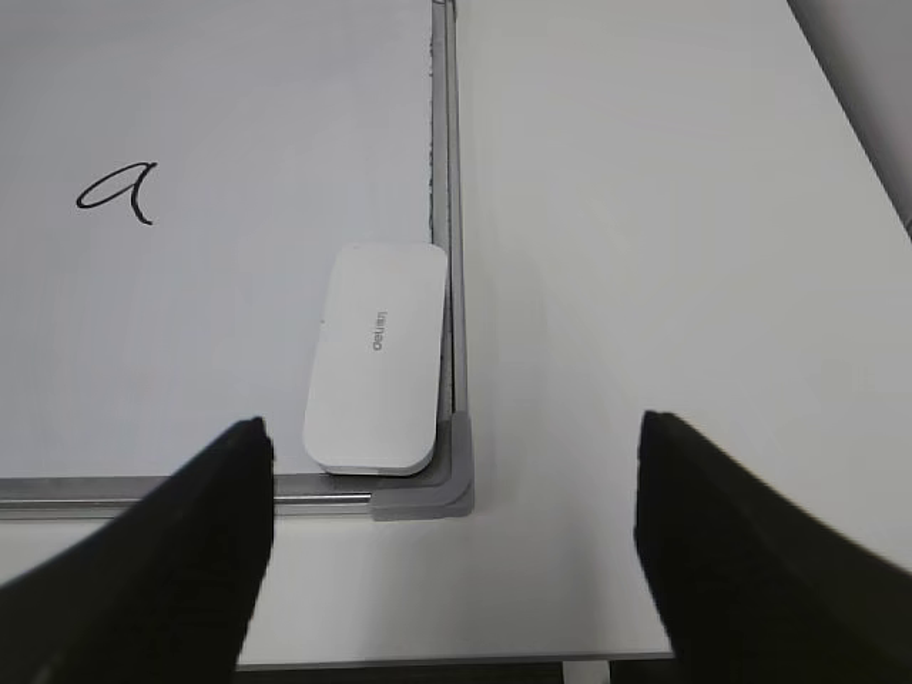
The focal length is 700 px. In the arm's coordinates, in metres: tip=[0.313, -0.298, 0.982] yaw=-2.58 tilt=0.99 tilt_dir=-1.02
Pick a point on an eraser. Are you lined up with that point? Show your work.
Eraser: pixel (378, 356)
Going straight down, the gripper lands at: (435, 640)
Gap right in the image ≈ -0.028 m
Gap up in the image ≈ 0.121 m
Image right, in the arm's axes = (cos(yaw), sin(yaw)) = (cos(-2.58), sin(-2.58)) = (-0.846, -0.533)
Image up, in the arm's axes = (-sin(yaw), cos(yaw)) = (0.533, -0.846)
Move = gap right × image right + gap up × image up = -0.028 × (-0.846, -0.533) + 0.121 × (0.533, -0.846) = (0.088, -0.087) m
Goal = tip + move = (0.313, -0.298) + (0.088, -0.087) = (0.401, -0.385) m
Distance to move = √(0.088² + (-0.087)²) = 0.124 m
Lined up (within 0.02 m)? 0.124 ≥ 0.02, so no
